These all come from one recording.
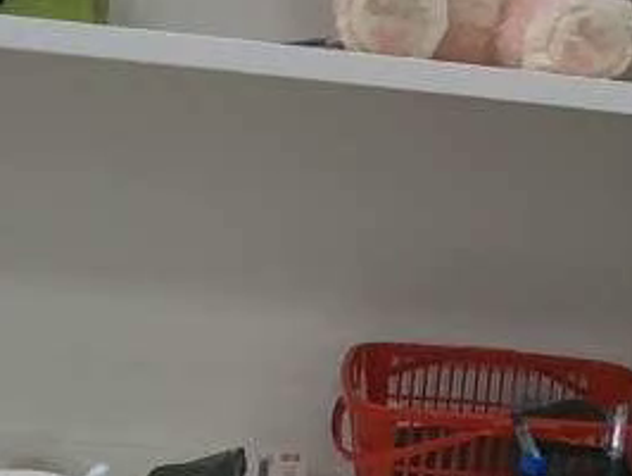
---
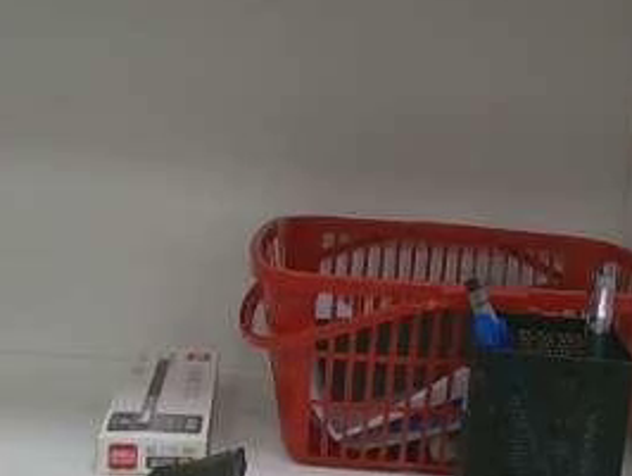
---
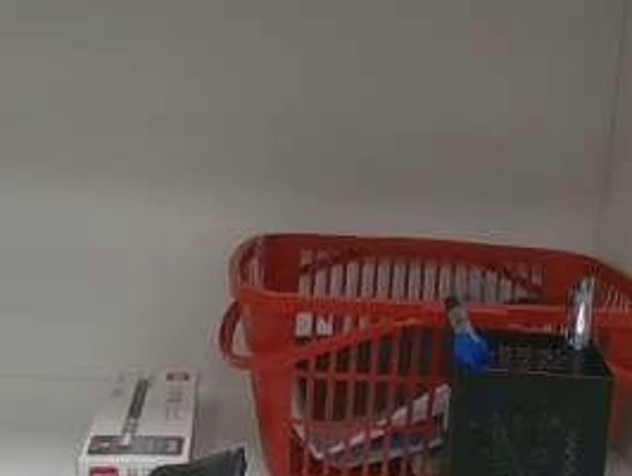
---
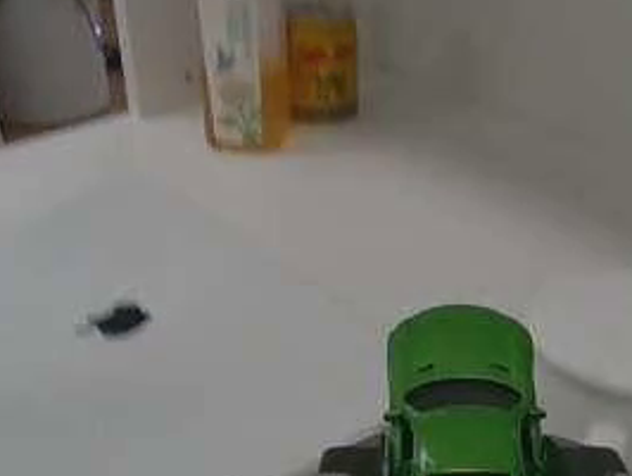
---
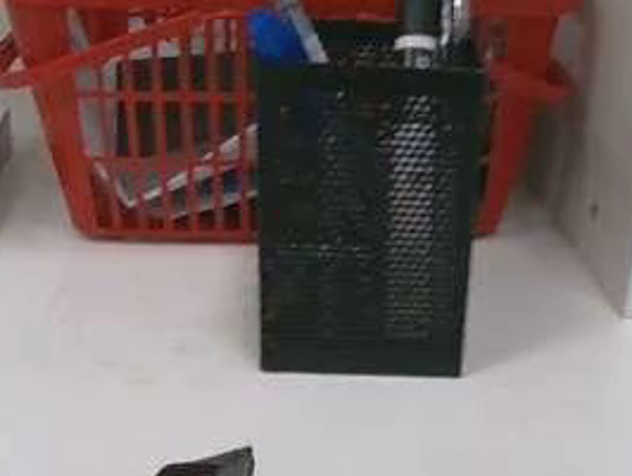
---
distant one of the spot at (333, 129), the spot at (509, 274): The spot at (509, 274).
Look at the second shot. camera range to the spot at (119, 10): 639 mm.
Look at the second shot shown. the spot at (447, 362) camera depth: 499 mm.
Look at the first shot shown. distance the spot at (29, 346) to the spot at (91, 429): 89 mm.
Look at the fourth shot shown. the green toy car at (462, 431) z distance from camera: 190 mm.
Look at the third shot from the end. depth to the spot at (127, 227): 664 mm.
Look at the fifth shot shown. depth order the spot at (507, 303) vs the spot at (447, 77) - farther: The spot at (507, 303).
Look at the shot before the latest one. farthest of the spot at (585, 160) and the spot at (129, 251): The spot at (585, 160).
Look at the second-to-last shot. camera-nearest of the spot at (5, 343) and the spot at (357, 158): The spot at (5, 343).
